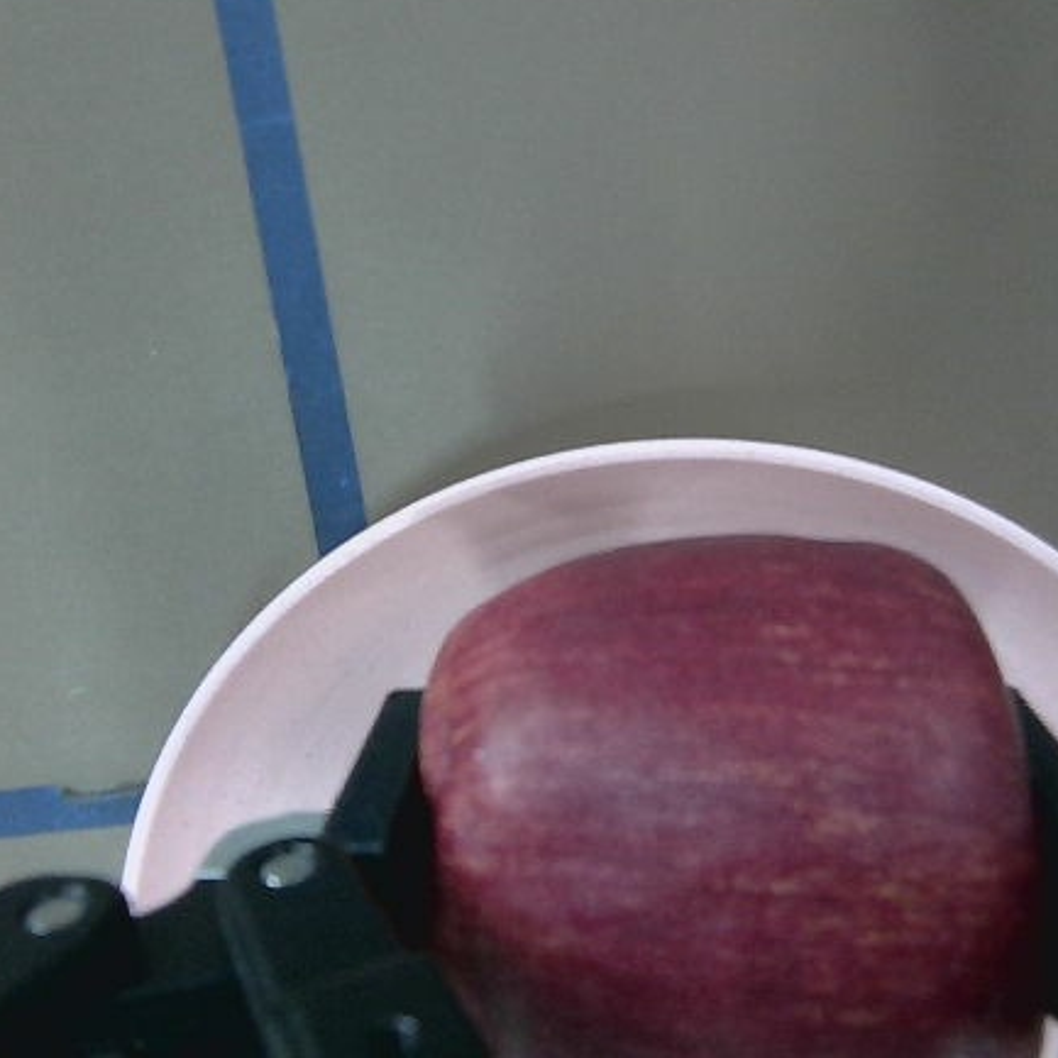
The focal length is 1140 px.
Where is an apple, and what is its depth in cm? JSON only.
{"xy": [726, 770], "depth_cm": 11.3}
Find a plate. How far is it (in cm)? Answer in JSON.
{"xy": [265, 741], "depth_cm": 20.0}
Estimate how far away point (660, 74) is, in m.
0.194
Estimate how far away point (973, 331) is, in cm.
20.1
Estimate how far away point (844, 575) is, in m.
0.127
